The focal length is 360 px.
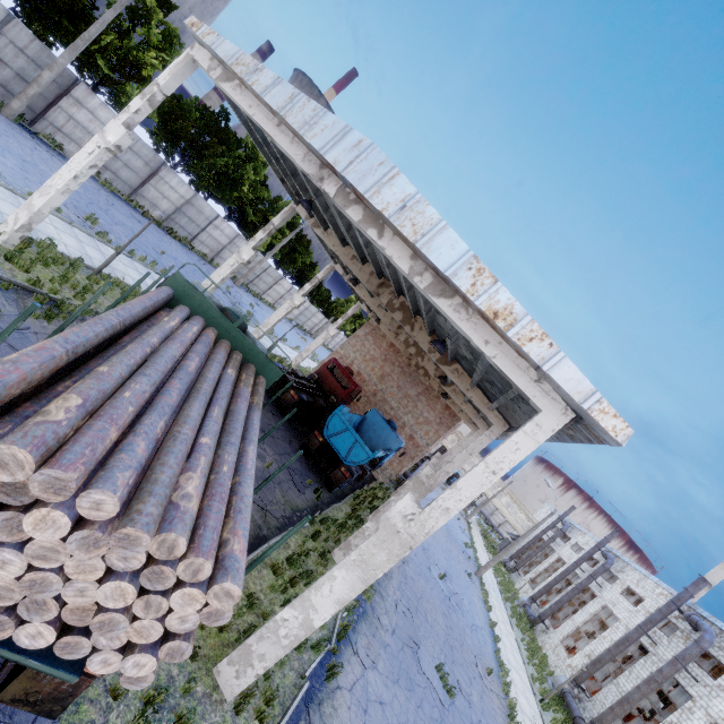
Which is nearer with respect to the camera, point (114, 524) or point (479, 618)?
point (114, 524)

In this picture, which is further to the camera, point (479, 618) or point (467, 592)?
point (467, 592)

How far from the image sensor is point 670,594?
27.2m

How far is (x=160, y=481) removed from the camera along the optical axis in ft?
12.2

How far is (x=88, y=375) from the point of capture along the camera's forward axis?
402cm

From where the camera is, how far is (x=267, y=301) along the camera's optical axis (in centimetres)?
4281

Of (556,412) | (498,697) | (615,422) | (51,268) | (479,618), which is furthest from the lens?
(479,618)

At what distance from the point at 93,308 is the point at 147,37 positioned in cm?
2084

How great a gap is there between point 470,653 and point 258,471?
14.3m

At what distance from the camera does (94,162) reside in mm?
10273

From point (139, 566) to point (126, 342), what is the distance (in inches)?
135

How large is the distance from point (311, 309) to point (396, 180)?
45333mm

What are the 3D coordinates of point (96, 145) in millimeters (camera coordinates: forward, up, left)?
(10219, 6115, 7488)

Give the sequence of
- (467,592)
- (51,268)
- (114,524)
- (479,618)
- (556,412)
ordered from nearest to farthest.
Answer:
(114,524) → (556,412) → (51,268) → (479,618) → (467,592)

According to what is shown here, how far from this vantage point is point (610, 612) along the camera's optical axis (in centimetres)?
3169

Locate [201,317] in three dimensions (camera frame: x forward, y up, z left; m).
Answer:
(8.20, 1.01, 3.63)

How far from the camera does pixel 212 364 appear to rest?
6.73m

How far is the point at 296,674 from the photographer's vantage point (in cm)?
816

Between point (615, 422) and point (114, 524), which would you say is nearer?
point (114, 524)

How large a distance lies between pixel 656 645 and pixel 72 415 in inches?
1417

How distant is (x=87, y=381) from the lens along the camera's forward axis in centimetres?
385

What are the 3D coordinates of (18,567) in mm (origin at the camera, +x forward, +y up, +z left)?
(3082, -1748, 2923)

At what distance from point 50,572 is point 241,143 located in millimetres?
32729
